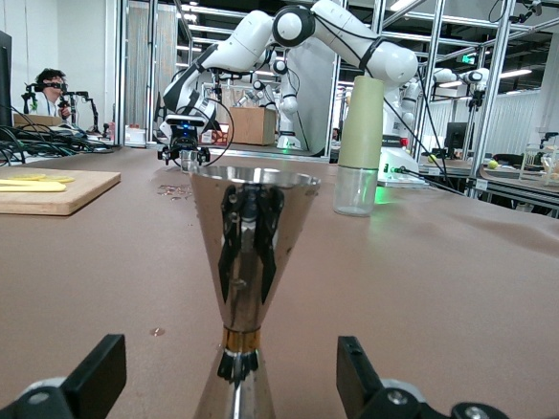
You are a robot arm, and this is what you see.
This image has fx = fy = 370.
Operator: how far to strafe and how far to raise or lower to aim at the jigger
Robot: Right by 0.9 centimeters, up by 6.5 centimeters.
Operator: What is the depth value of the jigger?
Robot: 11.5 centimeters.
